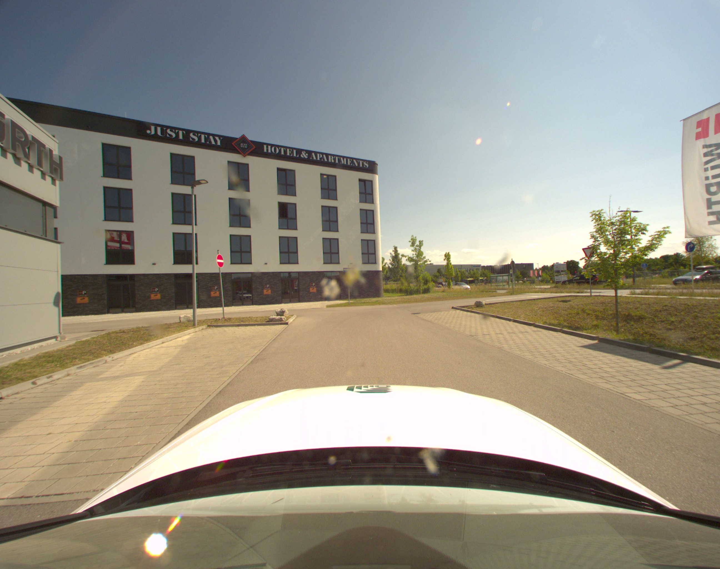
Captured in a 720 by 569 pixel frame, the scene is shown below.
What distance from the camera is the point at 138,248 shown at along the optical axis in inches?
806

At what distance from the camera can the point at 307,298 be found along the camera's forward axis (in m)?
25.6

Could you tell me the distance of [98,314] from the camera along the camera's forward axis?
19.4 meters

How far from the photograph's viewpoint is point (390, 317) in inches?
502

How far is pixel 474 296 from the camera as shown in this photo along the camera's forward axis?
858 inches

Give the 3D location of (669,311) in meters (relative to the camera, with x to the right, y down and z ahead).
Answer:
(12.61, 1.16, 11.15)

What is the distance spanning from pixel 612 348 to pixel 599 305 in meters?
9.84

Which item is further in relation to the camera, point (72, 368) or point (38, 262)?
point (38, 262)

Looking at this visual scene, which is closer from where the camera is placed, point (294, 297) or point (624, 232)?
point (624, 232)

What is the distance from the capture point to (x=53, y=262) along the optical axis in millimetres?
8623

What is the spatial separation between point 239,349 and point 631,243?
545 inches

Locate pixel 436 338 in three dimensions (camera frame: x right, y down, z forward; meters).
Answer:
(1.98, 1.53, 7.48)

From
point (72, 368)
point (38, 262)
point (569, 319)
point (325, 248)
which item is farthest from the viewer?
point (325, 248)

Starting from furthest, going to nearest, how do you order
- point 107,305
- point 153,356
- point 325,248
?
point 325,248
point 107,305
point 153,356

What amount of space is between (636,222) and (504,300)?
866 centimetres

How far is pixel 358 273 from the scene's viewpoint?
2780 cm

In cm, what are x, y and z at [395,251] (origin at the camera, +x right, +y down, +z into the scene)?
(426, -438, 3826)

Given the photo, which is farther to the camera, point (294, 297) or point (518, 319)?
point (294, 297)

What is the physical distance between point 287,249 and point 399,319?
665 inches

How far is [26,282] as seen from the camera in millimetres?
7555

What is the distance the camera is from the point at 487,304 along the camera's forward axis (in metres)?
15.7

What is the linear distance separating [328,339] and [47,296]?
350 inches

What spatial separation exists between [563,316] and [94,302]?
29634 millimetres
